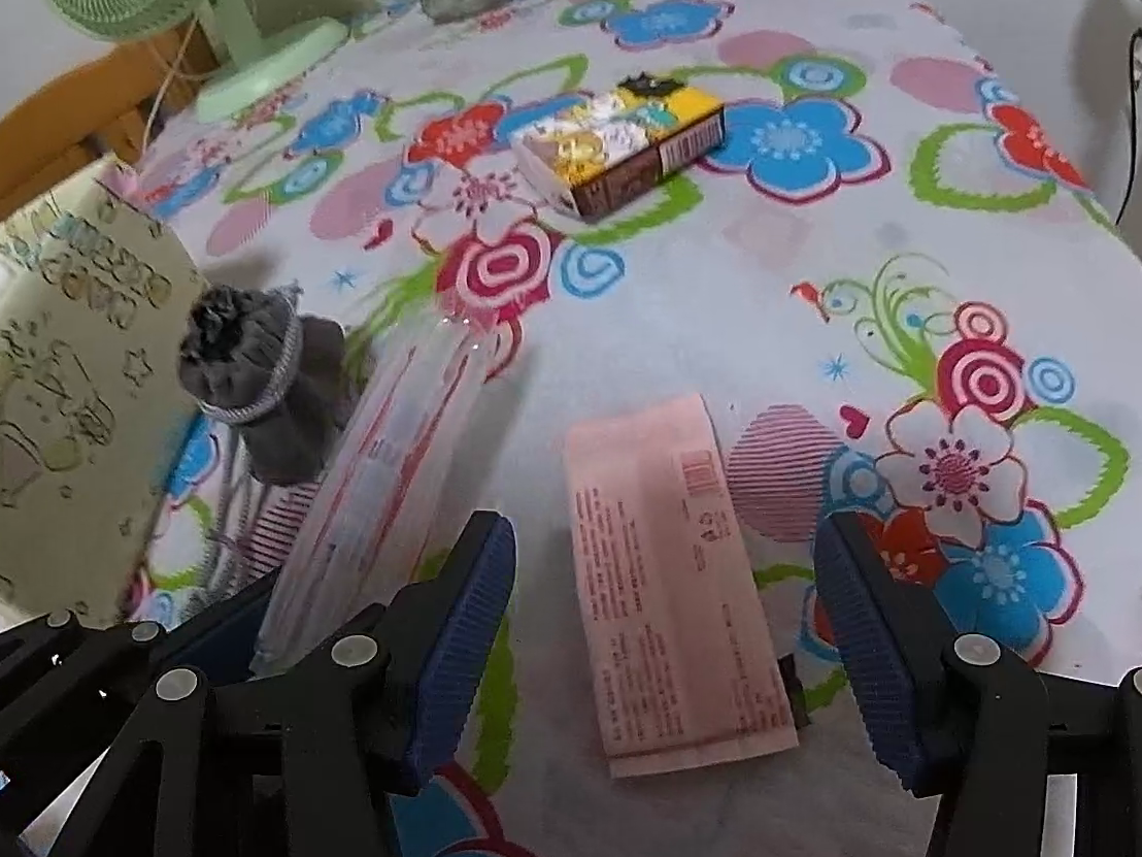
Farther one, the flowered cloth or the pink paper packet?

The flowered cloth

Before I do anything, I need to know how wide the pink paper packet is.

Approx. 41 millimeters

